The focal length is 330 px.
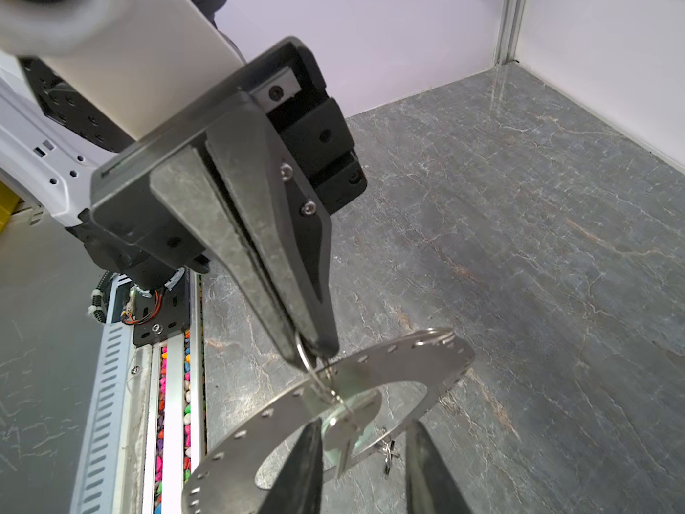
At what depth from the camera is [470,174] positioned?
1.714ft

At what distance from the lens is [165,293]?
1.572 feet

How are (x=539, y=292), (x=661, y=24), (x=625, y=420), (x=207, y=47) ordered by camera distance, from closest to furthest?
1. (x=207, y=47)
2. (x=625, y=420)
3. (x=539, y=292)
4. (x=661, y=24)

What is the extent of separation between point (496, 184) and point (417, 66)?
36.6 centimetres

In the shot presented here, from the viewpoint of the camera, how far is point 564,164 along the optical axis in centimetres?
49.6

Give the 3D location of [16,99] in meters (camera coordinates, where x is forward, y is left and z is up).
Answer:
(0.326, 0.304, 0.138)

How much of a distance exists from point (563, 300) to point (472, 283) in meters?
0.10

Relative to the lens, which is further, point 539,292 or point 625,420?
point 539,292

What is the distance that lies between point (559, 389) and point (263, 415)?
33.5 cm

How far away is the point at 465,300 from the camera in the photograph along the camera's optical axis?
1.303ft

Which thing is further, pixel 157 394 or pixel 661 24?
pixel 661 24

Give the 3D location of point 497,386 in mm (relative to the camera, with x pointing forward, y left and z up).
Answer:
(334, -163, -126)

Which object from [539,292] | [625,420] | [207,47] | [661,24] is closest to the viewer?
[207,47]

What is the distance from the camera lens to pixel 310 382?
102 mm

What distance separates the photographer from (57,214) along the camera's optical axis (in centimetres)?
36.3

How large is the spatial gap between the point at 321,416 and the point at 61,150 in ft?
1.28

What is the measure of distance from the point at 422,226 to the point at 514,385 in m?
0.23

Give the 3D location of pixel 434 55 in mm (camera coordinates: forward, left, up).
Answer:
(708, -206, 413)

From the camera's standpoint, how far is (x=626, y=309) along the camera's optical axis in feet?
1.16

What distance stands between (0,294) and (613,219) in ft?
3.00

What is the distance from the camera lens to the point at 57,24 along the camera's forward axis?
8.1 centimetres

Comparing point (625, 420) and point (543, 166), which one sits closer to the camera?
point (625, 420)

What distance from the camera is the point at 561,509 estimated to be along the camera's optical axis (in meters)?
0.27
